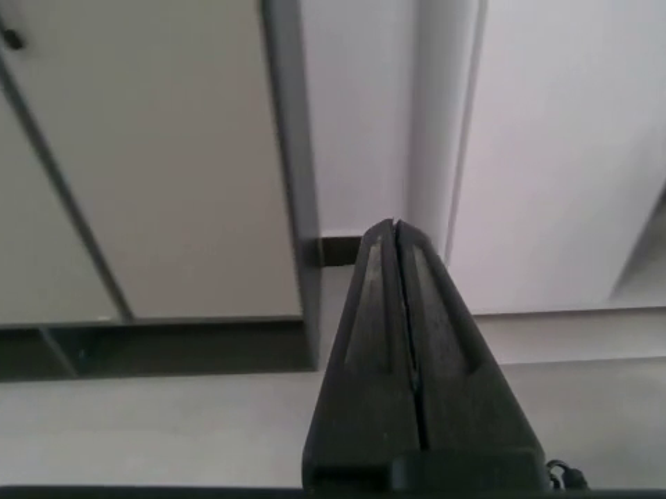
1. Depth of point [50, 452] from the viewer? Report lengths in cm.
About 70.5 centimeters.
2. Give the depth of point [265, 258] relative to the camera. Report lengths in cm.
About 61.9 centimeters.
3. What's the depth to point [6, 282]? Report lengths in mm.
About 646 millimeters.
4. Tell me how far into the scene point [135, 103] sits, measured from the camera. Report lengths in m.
About 0.485 meters.
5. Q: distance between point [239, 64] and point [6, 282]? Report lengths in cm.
About 46.5 centimeters.
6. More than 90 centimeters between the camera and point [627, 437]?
No.
